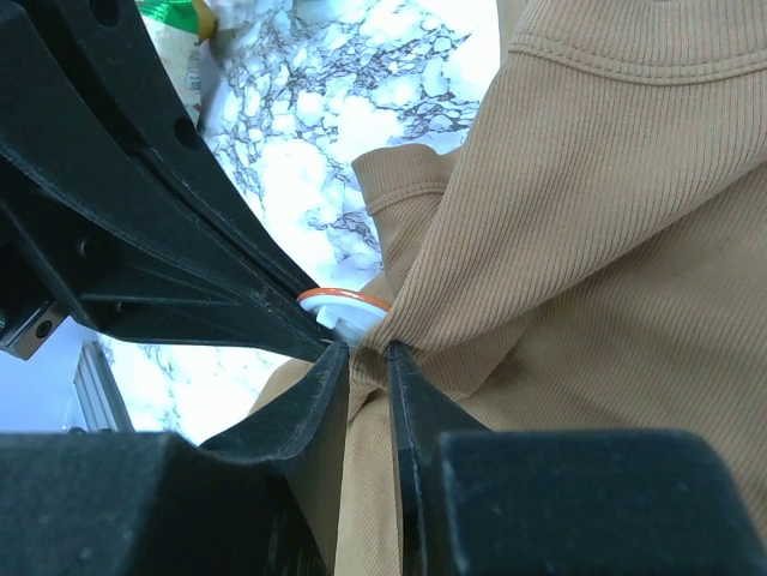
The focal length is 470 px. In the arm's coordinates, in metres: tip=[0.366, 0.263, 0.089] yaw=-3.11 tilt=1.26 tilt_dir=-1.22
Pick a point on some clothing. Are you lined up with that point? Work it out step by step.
Clothing: pixel (573, 281)
Going straight down, the gripper lands at: (367, 352)
Gap right in the image ≈ 0.057 m
Gap up in the image ≈ 0.017 m
Image right, in the arm's axes = (cos(yaw), sin(yaw)) = (cos(-3.11), sin(-3.11)) = (-1.000, -0.032)
Image up, in the arm's axes = (-sin(yaw), cos(yaw)) = (0.032, -1.000)
Move = gap right * image right + gap up * image up = 0.057 * (-1.000, -0.032) + 0.017 * (0.032, -1.000) = (-0.056, -0.019) m
Target = tip + move = (0.366, 0.263) + (-0.056, -0.019) = (0.310, 0.244) m
Length of the move = sqrt((-0.056)^2 + (-0.019)^2) = 0.059 m
Lined up (within 0.02 m)? 0.059 >= 0.02, so no
